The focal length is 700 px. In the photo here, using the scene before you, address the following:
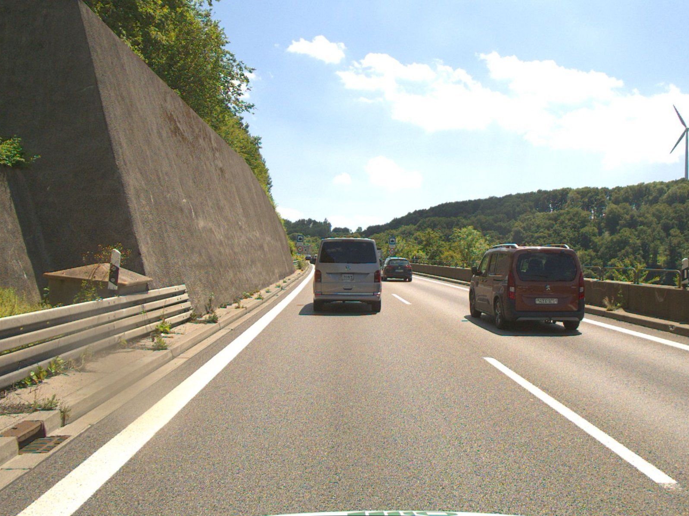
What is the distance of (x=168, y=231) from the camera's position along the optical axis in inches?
583

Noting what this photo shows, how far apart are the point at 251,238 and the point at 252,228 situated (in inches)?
50.4

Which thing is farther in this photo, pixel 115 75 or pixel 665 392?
pixel 115 75

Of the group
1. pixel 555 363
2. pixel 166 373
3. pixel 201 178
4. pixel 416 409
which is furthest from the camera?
pixel 201 178

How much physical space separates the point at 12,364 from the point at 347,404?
3256 mm

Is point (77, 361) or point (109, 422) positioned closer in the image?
point (109, 422)

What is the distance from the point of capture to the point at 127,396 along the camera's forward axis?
24.7ft

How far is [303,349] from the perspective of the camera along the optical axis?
450 inches

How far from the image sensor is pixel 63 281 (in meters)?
10.3

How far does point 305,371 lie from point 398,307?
11.7 meters

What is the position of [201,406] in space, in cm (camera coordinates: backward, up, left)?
(-714, -144, 145)

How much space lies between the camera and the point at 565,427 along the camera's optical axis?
249 inches

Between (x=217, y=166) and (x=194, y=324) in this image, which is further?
(x=217, y=166)

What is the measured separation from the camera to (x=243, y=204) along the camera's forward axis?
96.5 ft

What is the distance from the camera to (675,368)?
9.93m

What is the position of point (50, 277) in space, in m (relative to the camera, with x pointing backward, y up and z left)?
(-11.88, -0.31, 4.95)

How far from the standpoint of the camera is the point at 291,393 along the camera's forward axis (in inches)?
311

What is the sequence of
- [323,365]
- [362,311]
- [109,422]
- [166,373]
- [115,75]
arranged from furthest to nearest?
[362,311] > [115,75] > [323,365] > [166,373] > [109,422]

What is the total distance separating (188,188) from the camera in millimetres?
18275

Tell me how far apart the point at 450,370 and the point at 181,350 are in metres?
4.12

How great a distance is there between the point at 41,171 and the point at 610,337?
11103 millimetres

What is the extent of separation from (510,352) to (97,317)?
21.0ft

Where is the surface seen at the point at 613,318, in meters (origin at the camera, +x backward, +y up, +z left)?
(-17.82, -1.49, -6.97)
